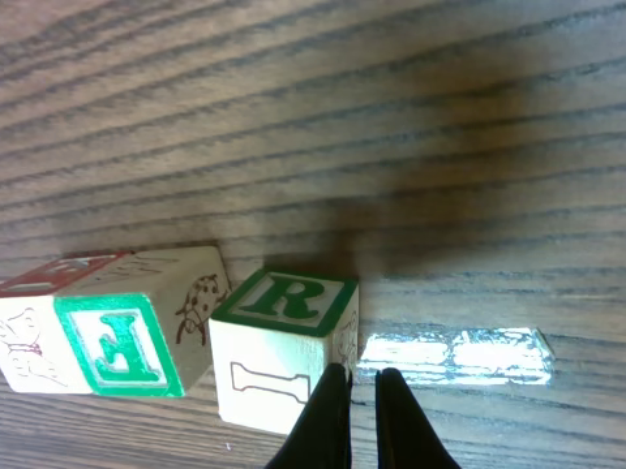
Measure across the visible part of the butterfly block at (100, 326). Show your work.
True span ≈ 4.0 cm
Edges: (95, 257), (106, 395)
Apparent span = √((106 − 95)² + (395 − 257)²) = 138 px
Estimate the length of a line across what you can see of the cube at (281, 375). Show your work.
True span ≈ 4.2 cm
Edges: (279, 433), (285, 271)
Apparent span = √((285 − 279)² + (433 − 271)²) = 162 px
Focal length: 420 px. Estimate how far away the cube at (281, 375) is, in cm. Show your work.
Depth = focal length × true span ÷ apparent span = 420 × 4.2 ÷ 162 = 10.9 cm
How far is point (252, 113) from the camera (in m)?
0.109
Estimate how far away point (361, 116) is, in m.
0.104
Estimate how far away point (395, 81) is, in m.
0.099
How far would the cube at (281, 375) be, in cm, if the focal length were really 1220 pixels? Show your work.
Depth = focal length × true span ÷ apparent span = 1220 × 4.2 ÷ 162 = 31.6 cm
